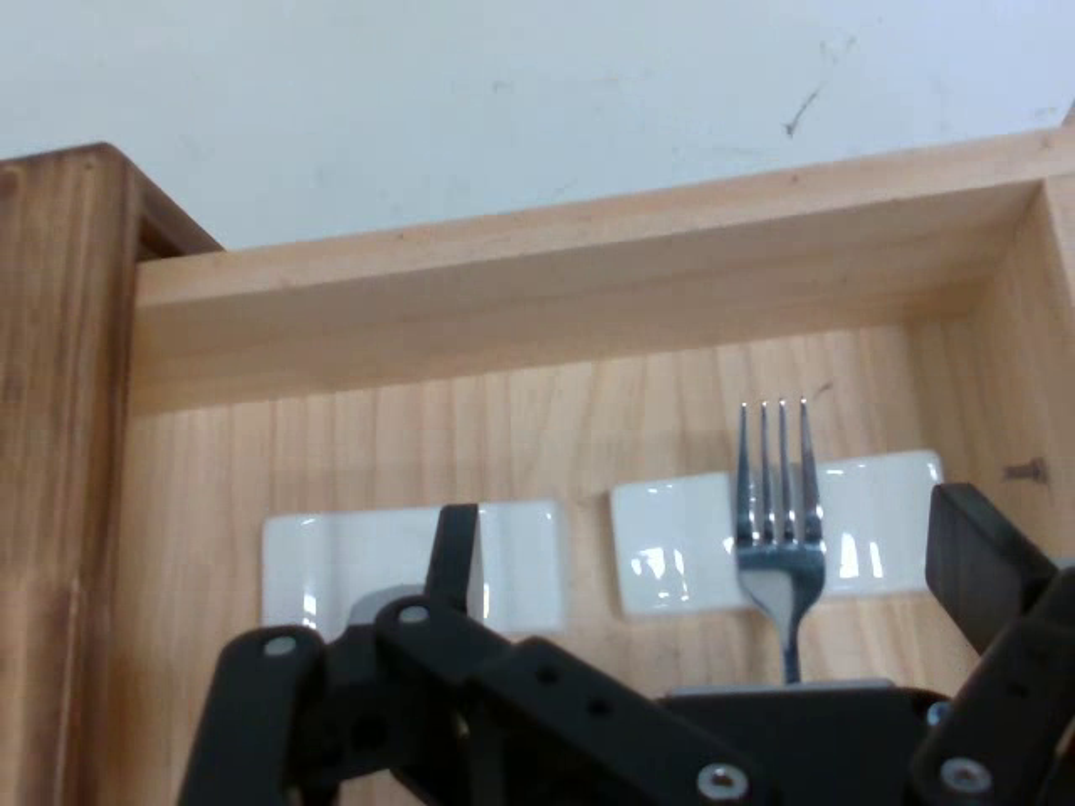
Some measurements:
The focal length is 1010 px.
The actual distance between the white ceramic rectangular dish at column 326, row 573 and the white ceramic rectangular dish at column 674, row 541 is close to 115 mm.
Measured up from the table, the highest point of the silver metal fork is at 69 mm.
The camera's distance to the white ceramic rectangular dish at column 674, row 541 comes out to 320 mm.
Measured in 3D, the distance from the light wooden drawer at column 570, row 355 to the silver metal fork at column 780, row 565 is 103 mm.
